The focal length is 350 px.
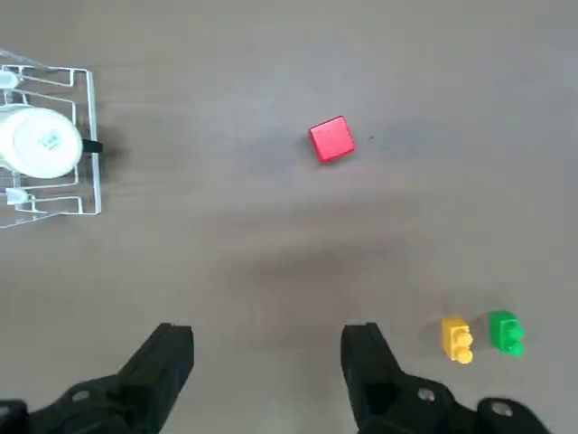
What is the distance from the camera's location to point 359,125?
0.560 metres

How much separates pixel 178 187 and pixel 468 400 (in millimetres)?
660

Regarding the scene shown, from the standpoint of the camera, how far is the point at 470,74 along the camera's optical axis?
547 mm

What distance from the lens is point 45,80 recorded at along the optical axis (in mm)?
542

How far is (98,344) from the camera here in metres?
0.626

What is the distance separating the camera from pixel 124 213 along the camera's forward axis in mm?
585

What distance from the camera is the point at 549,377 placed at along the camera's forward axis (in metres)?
0.649

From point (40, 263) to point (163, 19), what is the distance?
0.456 meters

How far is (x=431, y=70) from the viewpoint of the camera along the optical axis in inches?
21.48

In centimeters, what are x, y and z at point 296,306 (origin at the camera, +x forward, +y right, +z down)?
(61.7, 0.9, 15.2)

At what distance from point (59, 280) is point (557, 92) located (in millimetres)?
888

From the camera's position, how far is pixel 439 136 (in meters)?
0.565

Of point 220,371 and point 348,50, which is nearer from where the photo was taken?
point 348,50

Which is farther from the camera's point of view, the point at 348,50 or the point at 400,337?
the point at 400,337

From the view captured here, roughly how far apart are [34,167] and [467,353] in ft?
2.277

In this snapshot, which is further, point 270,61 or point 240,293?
point 240,293

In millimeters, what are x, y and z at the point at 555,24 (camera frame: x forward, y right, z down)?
(536, 407, -302)

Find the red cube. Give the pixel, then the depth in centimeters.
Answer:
[331,140], 45.6 centimeters
